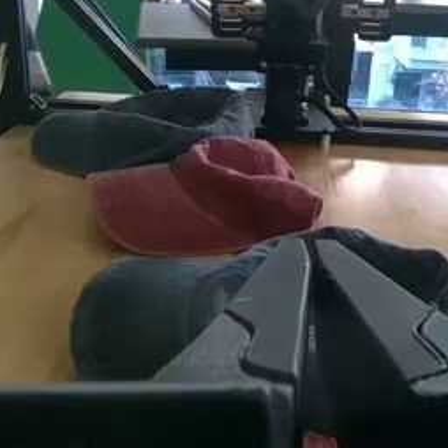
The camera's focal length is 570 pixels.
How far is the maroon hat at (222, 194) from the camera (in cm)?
50.6
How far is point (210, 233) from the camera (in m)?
0.472
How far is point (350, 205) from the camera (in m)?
0.594
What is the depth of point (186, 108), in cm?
68.1
